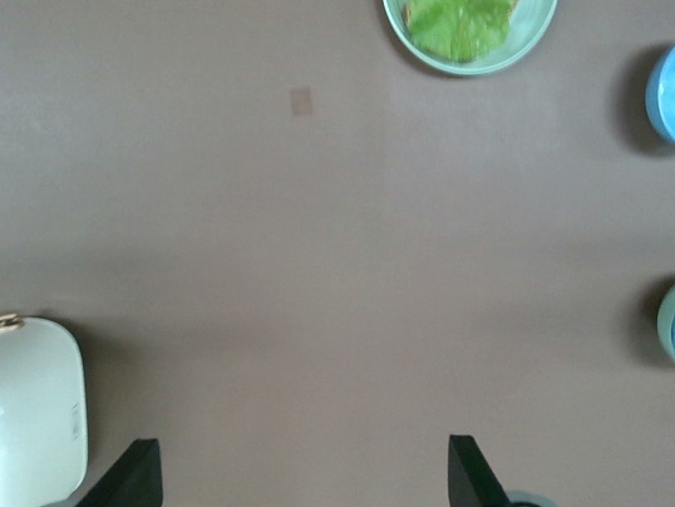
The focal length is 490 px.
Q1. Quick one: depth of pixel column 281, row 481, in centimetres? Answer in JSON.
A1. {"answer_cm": 63}

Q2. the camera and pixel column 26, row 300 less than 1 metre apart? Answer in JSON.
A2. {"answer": true}

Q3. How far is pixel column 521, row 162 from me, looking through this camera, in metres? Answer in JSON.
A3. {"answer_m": 0.58}

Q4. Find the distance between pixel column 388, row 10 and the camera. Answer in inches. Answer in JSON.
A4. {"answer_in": 21}

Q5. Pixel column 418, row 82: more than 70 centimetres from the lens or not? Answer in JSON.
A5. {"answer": false}

